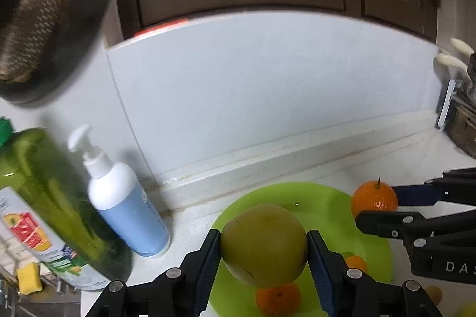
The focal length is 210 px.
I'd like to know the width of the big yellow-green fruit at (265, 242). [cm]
roughly 4.6 centimeters
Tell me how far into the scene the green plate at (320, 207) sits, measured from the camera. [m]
roughly 0.270 meters
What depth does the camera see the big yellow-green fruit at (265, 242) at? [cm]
roughly 9.6 centimeters
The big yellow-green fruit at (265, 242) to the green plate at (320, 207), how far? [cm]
roughly 19.1 centimeters
